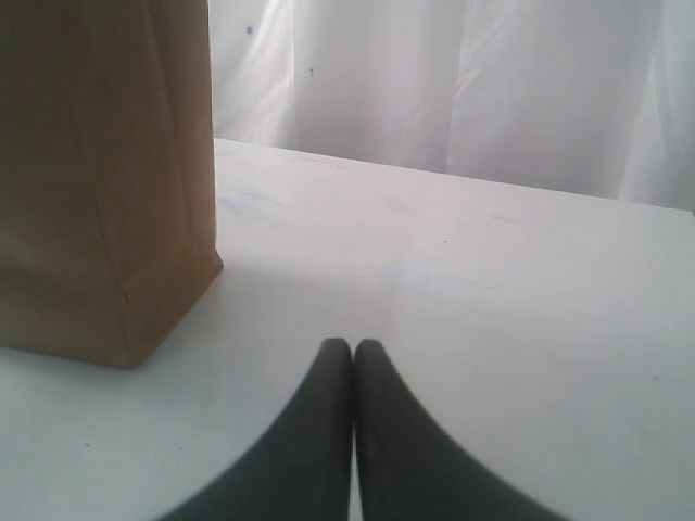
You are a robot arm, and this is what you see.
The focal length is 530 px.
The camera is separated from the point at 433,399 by 14 in.
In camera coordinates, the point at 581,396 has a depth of 15 in.
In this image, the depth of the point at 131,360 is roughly 15 in.
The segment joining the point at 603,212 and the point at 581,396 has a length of 14 in.
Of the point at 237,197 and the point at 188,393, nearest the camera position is the point at 188,393.
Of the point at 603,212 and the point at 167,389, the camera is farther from the point at 603,212.
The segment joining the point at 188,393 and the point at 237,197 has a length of 12 in.
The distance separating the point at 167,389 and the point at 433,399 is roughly 7 in.
